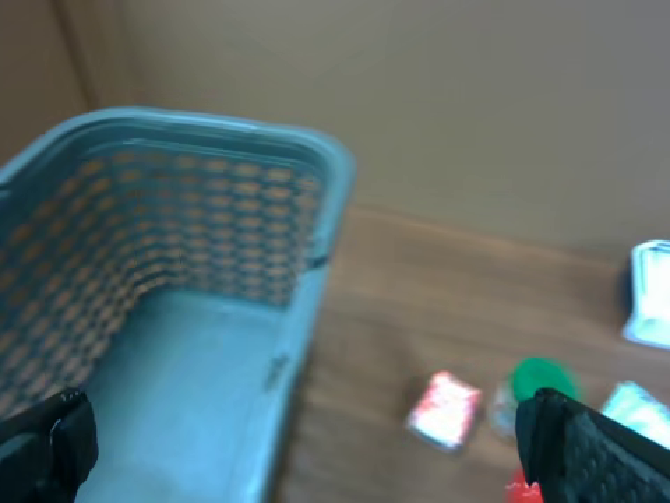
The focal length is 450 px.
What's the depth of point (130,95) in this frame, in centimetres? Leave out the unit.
77.5
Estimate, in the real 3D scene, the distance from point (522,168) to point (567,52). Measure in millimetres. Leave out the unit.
169
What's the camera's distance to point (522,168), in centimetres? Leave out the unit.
68.1
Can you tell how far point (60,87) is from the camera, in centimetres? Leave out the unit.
64.3
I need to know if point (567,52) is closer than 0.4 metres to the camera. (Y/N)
N
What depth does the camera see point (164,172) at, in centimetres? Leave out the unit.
50.4
